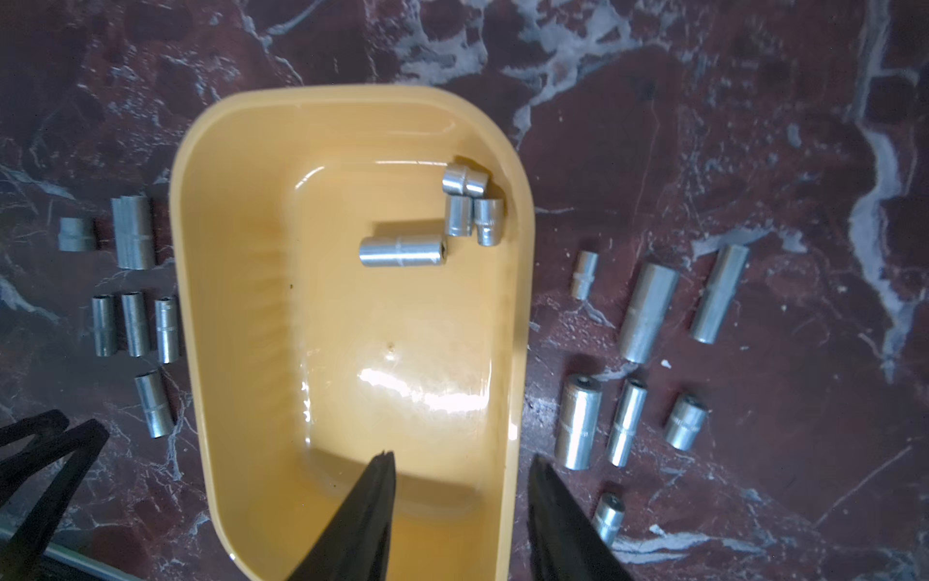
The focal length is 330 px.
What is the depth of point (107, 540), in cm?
31.7
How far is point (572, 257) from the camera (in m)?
0.182
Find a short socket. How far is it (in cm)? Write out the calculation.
Pixel: (688, 414)
Edges: (673, 446), (695, 398)
Size in pixels = √((695 - 673)² + (446 - 398)²) = 53 px
Physical size ≈ 2.7 cm
Depth = focal length × physical size / size in pixels = 330 × 2.7 / 53 = 16.8 cm
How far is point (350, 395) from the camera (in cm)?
22.3
